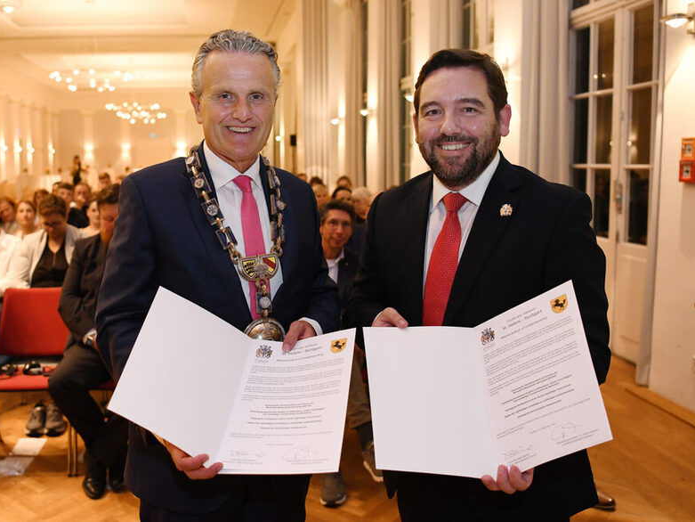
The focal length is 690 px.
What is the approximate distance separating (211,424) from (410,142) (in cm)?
925

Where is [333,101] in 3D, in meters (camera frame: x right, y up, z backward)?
(-0.30, 3.35, -14.54)

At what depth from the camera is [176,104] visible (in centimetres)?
3143

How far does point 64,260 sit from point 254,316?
416cm

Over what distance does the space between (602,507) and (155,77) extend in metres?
27.6

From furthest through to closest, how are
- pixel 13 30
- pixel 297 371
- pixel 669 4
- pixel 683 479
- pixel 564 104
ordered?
pixel 13 30 → pixel 564 104 → pixel 669 4 → pixel 683 479 → pixel 297 371

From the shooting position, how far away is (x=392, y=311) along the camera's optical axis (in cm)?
165

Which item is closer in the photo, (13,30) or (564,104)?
(564,104)

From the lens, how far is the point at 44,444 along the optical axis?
4.45 m

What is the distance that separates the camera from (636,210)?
5.76 metres

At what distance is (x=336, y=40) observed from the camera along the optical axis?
14401 millimetres

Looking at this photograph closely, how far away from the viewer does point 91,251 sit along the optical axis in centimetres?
433

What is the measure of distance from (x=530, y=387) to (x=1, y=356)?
4020mm

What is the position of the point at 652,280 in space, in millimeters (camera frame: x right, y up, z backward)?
(2292, -144, -5156)

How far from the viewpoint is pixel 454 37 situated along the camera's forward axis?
27.5 ft

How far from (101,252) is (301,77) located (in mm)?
12539

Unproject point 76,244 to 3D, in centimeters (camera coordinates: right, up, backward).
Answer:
(-171, 10, -439)

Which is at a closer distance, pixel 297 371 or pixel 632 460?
pixel 297 371

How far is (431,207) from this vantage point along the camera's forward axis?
1.85 m

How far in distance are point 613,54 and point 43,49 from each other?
1751 cm

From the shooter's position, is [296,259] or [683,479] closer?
[296,259]

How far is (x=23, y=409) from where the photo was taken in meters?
5.09

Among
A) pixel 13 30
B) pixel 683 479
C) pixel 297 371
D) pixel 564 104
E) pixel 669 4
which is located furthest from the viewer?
pixel 13 30
